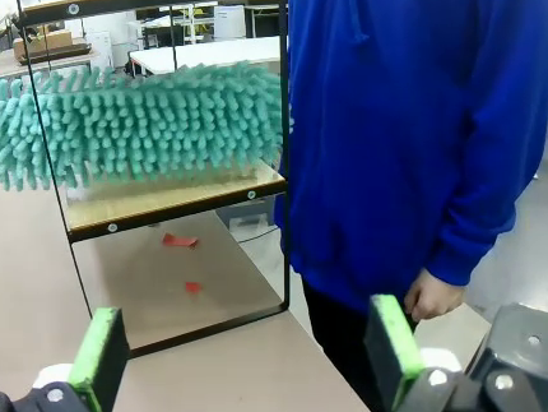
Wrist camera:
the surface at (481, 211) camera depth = 450 millimetres
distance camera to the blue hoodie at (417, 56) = 418 millimetres
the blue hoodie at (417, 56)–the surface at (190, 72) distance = 219 millimetres
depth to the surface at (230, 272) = 575 millimetres
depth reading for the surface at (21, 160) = 351 millimetres
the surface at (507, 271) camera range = 1837 millimetres
